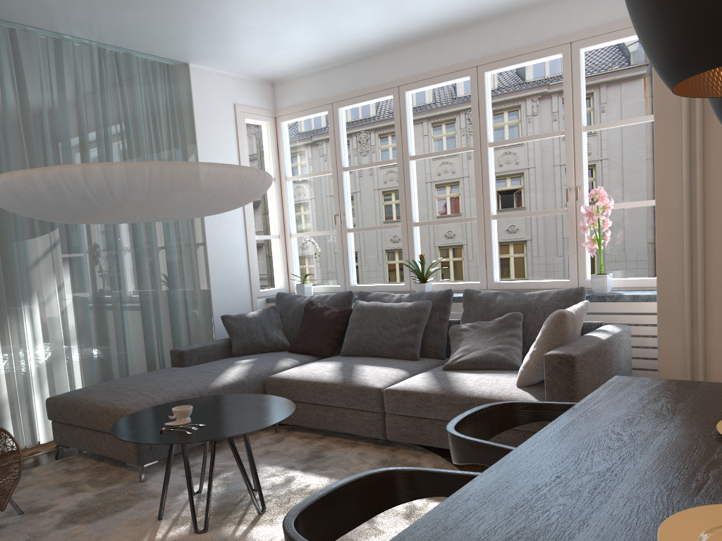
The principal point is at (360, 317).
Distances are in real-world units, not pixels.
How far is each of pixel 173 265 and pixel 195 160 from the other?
0.89 meters

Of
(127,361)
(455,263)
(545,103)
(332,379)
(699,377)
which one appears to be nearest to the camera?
(699,377)

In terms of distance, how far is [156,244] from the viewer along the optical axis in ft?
15.8

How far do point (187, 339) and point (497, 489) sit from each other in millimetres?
4111

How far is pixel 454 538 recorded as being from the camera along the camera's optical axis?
112 centimetres

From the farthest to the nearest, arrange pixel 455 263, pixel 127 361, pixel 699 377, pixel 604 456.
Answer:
pixel 455 263 > pixel 127 361 > pixel 699 377 > pixel 604 456

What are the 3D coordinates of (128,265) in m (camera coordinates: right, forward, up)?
(-1.73, 4.63, 0.38)

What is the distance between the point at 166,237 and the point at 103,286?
655 mm

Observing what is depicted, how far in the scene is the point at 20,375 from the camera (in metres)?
4.03

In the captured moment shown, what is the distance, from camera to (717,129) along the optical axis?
9.56 feet

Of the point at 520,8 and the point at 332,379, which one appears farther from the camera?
the point at 520,8

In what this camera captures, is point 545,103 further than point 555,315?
Yes

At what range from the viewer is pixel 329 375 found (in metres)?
3.94

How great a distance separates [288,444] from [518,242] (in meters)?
58.6

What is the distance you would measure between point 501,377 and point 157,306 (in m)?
2.76

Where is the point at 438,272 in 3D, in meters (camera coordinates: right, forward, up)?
(8.09, 64.70, 4.68)

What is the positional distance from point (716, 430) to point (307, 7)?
360cm

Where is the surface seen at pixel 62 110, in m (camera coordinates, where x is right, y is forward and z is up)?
(-2.02, 4.22, 1.40)

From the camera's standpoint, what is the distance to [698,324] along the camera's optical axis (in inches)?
120

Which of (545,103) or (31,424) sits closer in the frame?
(31,424)

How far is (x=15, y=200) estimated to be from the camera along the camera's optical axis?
2.86m

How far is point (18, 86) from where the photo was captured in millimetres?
3997

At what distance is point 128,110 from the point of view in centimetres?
462
